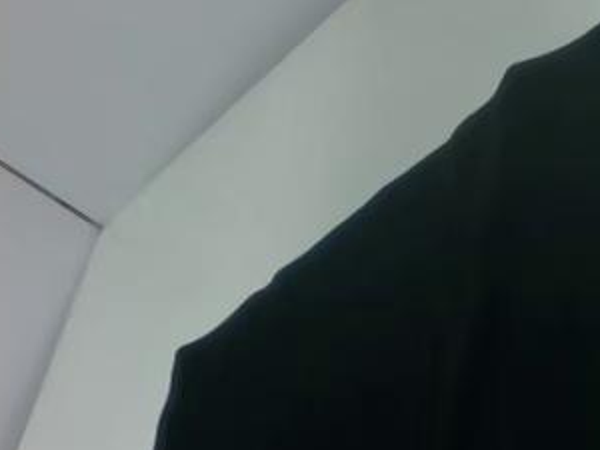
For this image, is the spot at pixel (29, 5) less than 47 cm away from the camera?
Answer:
nope
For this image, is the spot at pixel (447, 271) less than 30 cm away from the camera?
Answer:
nope
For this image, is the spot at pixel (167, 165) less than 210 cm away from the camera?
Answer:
yep
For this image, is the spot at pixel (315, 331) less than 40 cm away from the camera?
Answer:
nope
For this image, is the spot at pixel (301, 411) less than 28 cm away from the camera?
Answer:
nope
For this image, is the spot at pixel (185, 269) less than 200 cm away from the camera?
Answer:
yep
